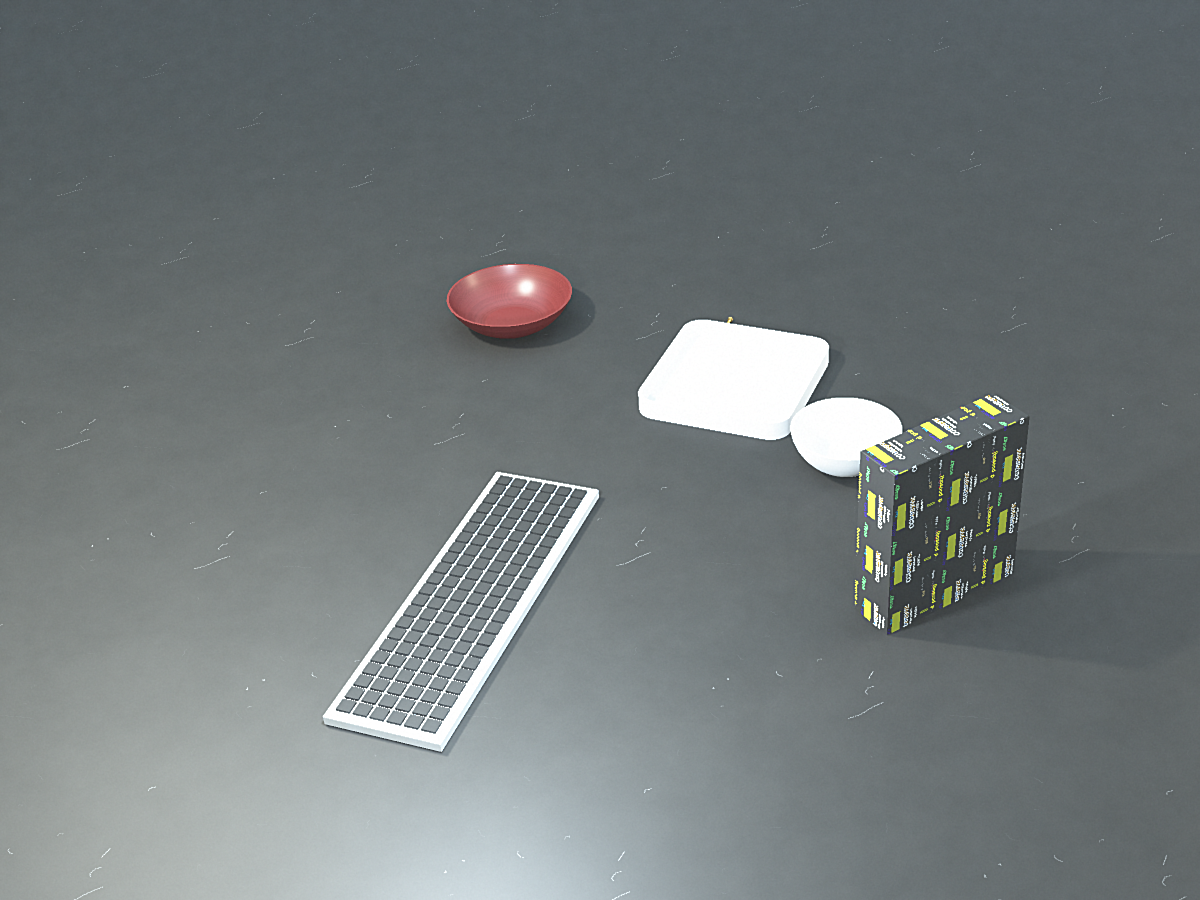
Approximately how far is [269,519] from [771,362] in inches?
26.58

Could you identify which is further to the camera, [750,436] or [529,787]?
[750,436]

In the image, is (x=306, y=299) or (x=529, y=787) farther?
(x=306, y=299)

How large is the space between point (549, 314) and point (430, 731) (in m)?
0.814

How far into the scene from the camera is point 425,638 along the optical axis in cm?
177.4

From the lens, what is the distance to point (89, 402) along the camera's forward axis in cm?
222.6

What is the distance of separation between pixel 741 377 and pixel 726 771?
69.1 cm

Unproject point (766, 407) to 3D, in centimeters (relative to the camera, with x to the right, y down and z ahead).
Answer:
(20.8, -5.3, 211.5)

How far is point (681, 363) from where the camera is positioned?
2.212 metres

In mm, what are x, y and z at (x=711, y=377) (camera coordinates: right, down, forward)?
(144, -93, 2180)

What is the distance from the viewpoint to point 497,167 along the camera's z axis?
273.6 centimetres

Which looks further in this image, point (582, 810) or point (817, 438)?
point (817, 438)

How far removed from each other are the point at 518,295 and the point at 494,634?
0.719 m

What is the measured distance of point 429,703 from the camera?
169.7cm

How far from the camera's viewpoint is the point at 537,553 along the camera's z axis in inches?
74.02

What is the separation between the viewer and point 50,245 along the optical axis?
8.545 feet

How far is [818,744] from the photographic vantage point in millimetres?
1638
